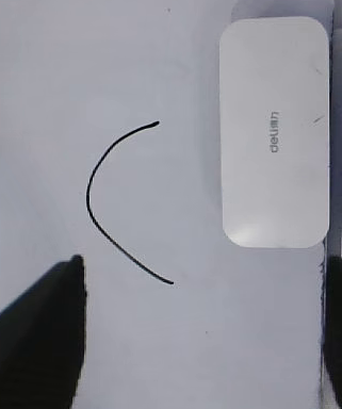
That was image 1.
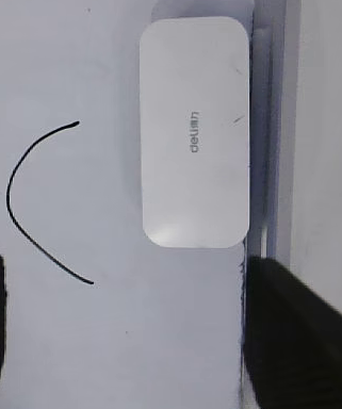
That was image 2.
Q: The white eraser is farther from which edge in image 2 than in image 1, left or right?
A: right
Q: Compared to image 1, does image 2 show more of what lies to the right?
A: yes
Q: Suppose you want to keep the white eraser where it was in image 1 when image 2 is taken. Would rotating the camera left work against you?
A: no
